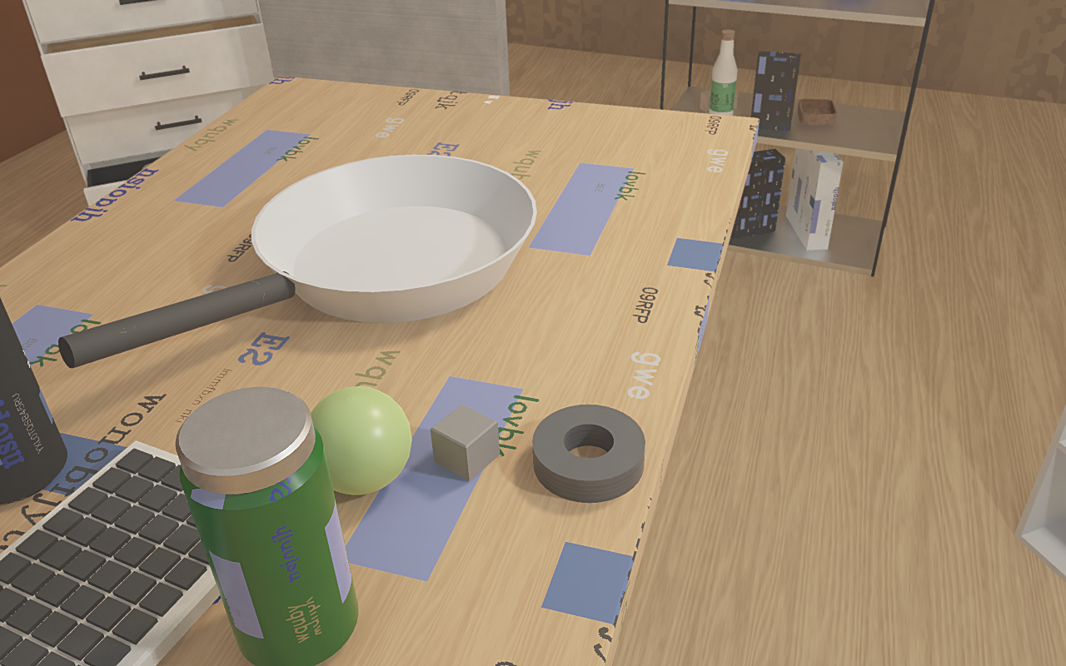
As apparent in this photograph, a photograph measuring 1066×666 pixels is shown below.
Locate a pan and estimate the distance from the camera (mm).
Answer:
[358,249], 825 mm

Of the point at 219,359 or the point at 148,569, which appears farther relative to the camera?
the point at 219,359

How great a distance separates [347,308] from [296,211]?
0.530 ft

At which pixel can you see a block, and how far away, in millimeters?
[465,442], 575 millimeters

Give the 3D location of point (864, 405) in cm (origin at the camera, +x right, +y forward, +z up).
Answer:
(69.7, 195.4, -15.3)

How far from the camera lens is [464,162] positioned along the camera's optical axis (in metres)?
0.87

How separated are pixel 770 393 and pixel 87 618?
5.514ft

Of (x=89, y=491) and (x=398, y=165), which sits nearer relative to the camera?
(x=89, y=491)

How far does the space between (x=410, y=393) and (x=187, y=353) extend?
18.6 centimetres

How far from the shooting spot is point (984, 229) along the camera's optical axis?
8.318 feet

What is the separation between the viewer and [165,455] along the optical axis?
598 mm

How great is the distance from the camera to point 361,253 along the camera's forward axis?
0.82 metres

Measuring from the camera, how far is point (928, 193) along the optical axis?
271.3 cm

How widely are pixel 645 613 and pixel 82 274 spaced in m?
1.07

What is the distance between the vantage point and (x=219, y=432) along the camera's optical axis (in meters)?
0.42

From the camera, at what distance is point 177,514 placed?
55.1cm

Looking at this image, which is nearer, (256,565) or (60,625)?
(256,565)

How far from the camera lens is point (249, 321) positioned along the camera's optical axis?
0.74 metres

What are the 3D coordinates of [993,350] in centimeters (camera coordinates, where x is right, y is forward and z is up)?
(103.8, 209.4, -4.0)
